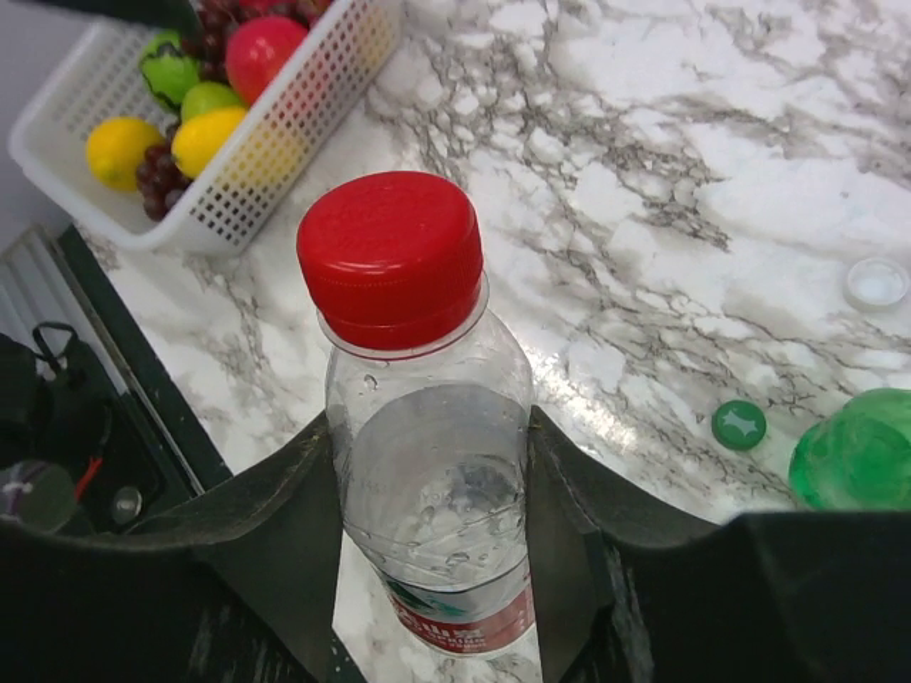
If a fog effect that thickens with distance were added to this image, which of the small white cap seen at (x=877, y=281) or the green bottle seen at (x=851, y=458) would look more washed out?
The small white cap
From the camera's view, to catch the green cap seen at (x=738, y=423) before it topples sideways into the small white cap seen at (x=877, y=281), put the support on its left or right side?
Right
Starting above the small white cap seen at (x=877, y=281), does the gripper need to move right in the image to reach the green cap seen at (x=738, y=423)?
No
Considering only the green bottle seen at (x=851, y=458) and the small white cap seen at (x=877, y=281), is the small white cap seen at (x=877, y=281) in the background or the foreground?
The background
